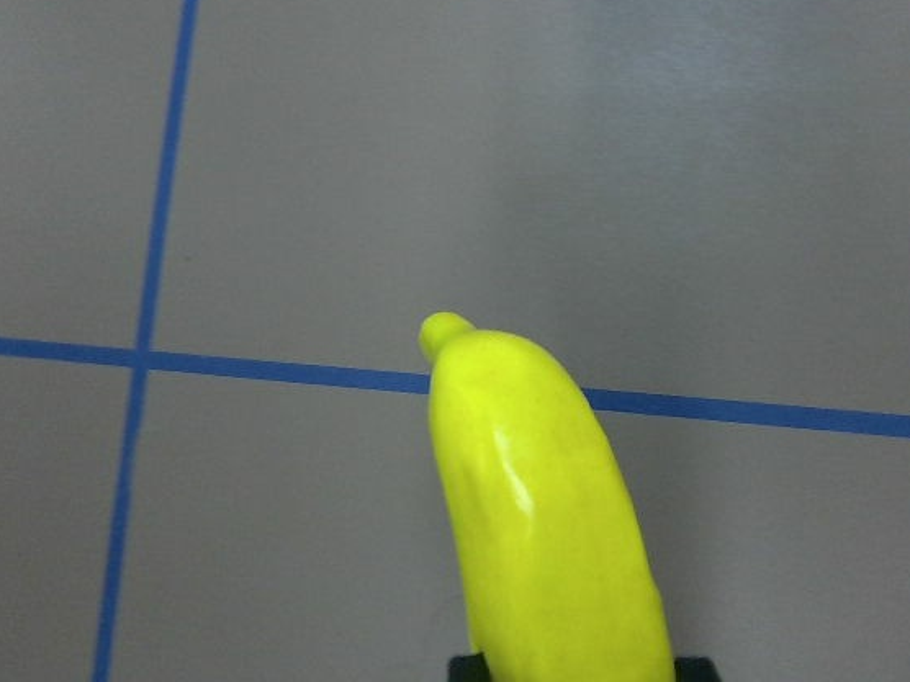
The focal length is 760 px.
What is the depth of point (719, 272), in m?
0.37
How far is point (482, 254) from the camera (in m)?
0.39
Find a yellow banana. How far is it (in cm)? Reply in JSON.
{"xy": [560, 592], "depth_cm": 13.7}
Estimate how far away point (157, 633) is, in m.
0.39
